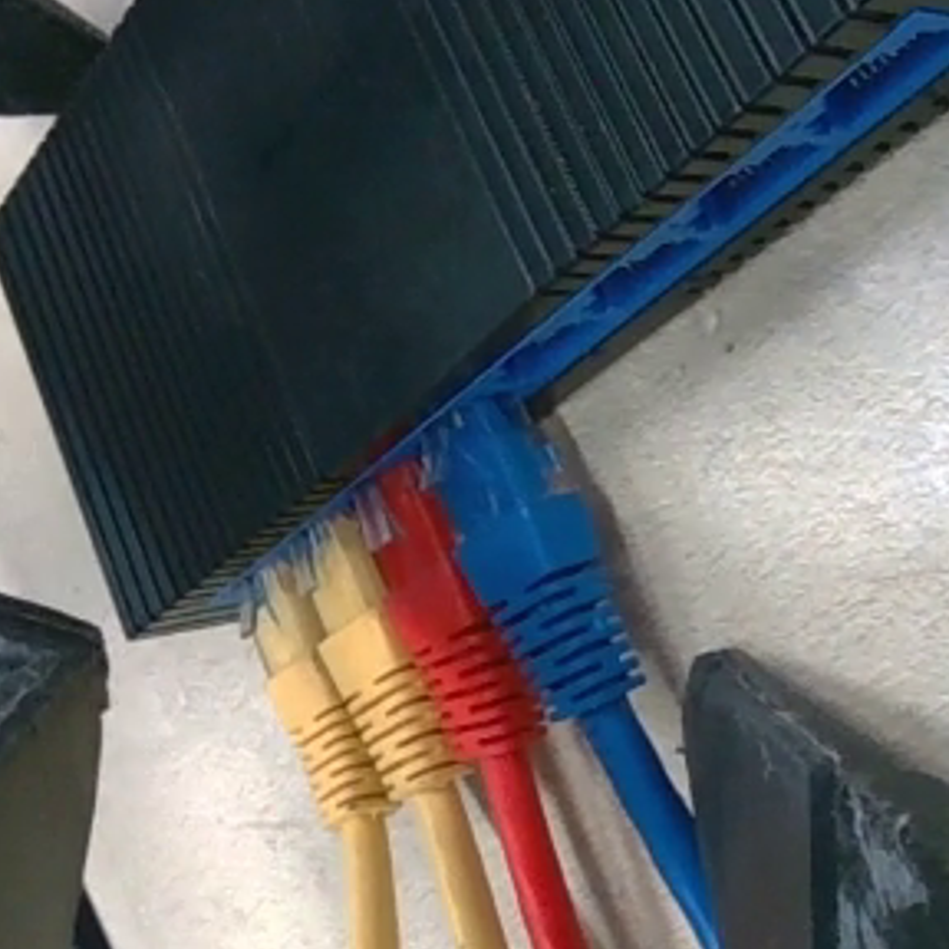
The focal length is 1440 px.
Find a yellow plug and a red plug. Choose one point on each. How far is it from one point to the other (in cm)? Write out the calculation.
Yellow plug: pixel (367, 663), depth ≈ 17.1 cm
Red plug: pixel (436, 614), depth ≈ 16.2 cm
Difference across the image ≈ 1.0 cm
Depth difference = 17.1 - 16.2 = 0.9 cm
Straight-line distance = sqrt(difference across the image^2 + depth difference^2) = sqrt(1.0^2 + 0.9^2) = 1.3 cm
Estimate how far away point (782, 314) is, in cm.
14.2
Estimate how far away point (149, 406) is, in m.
0.182
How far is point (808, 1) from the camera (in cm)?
10.6
